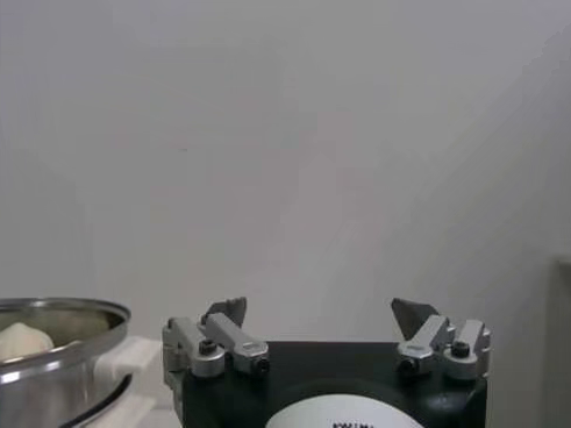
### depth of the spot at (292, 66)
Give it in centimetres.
About 58.1 cm from the camera.

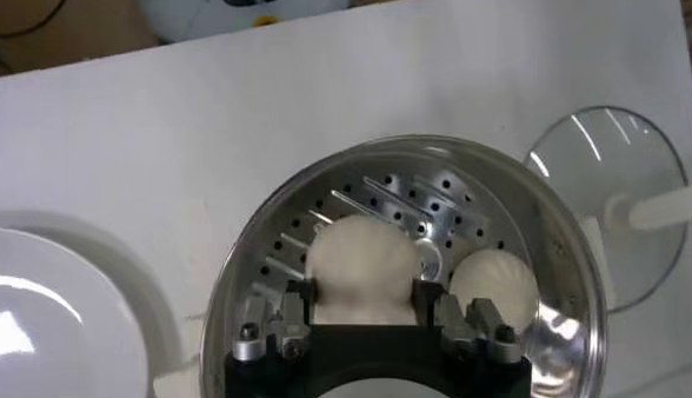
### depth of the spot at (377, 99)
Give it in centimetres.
About 48.6 cm from the camera.

